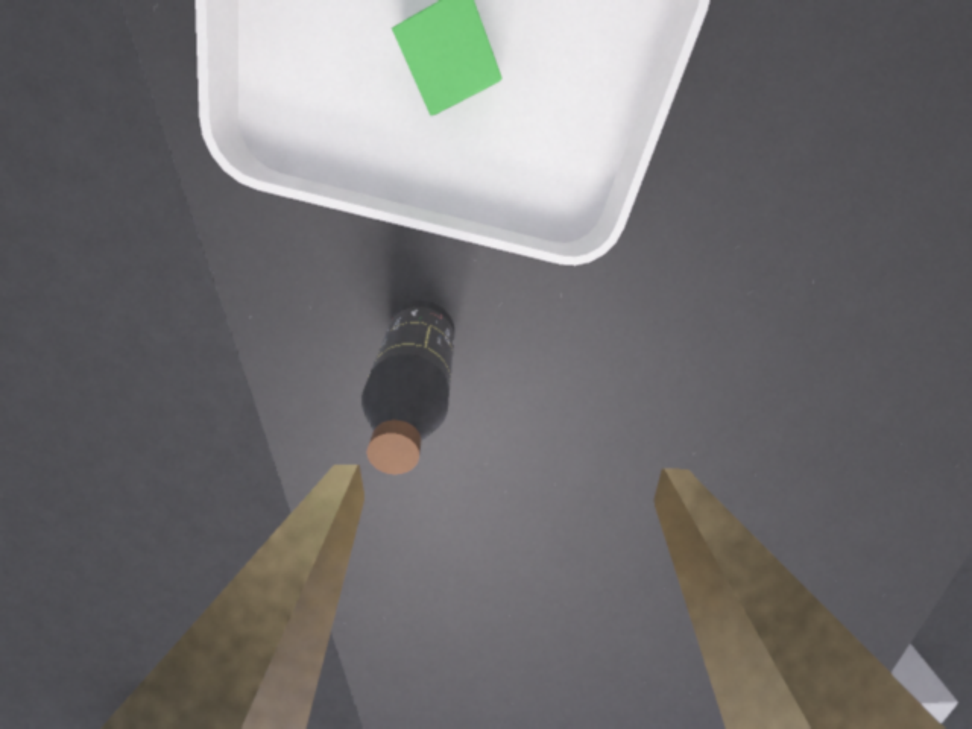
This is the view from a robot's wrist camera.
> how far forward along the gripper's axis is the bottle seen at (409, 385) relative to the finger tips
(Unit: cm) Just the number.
15.0
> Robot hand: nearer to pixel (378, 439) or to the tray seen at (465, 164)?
pixel (378, 439)
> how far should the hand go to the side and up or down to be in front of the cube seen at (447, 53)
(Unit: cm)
3.2 left / 11.4 up
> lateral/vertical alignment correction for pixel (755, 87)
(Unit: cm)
18.3 right / 9.7 up
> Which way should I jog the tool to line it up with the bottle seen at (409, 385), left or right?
left
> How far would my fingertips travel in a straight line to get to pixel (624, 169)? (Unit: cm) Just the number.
28.9
